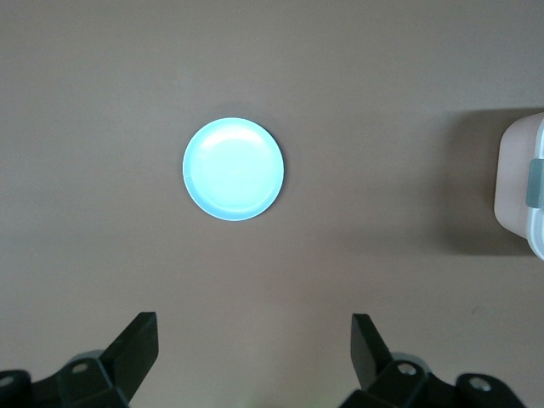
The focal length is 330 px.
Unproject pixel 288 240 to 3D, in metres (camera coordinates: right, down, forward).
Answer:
(0.026, 0.063, 0.629)

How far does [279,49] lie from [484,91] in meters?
0.36

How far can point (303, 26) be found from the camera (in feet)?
1.84

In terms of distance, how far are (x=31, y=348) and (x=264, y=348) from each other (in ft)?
1.71

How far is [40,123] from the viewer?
0.63 metres

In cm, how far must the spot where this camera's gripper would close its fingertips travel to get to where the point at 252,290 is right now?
50.0

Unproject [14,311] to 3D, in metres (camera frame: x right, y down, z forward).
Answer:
(-0.568, 0.226, 0.712)

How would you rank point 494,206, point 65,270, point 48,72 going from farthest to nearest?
1. point 65,270
2. point 48,72
3. point 494,206

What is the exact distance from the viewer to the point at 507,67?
54.3 centimetres

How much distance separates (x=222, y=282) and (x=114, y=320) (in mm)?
254

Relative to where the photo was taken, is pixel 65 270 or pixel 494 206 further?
pixel 65 270

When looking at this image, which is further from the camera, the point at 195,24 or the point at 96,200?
the point at 96,200

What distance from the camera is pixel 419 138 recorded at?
57.5cm

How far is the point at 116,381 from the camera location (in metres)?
0.12

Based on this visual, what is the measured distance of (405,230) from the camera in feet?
1.99

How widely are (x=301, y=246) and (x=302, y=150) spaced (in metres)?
0.18

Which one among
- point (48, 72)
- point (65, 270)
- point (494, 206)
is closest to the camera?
point (494, 206)

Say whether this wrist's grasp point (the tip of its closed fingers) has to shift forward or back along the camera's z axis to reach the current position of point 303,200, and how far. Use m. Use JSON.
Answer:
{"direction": "forward", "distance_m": 0.449}

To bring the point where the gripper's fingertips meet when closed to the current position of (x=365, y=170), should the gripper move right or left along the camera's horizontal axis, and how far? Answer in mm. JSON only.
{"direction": "right", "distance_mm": 175}

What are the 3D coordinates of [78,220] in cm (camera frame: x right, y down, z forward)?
(-39.6, 2.6, 66.1)

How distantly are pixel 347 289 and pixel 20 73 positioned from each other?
0.75 m

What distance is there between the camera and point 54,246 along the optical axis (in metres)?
0.68

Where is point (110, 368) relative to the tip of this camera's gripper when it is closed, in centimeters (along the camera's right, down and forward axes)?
(-4.6, -0.7, -5.1)

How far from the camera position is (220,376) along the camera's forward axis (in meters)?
0.69

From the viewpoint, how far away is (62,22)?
59.6cm

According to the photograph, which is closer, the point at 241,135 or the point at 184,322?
the point at 241,135

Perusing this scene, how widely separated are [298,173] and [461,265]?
0.35m
